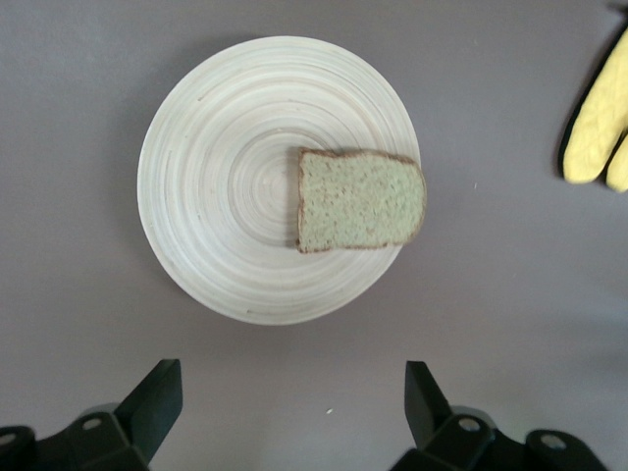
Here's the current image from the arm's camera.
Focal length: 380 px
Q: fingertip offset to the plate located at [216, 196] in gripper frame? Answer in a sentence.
You'd move 9.6 cm left, 8.6 cm up and 24.3 cm forward.
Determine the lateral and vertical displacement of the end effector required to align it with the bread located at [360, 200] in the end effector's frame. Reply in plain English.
Needs 5.8 cm right and 8.3 cm up to point at the bread located at [360, 200].
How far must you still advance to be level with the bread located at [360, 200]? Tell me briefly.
27.0 cm along the approach axis.
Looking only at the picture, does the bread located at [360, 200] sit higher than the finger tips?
Yes.
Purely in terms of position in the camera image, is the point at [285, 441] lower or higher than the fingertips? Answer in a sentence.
The point at [285, 441] is lower in the camera image.
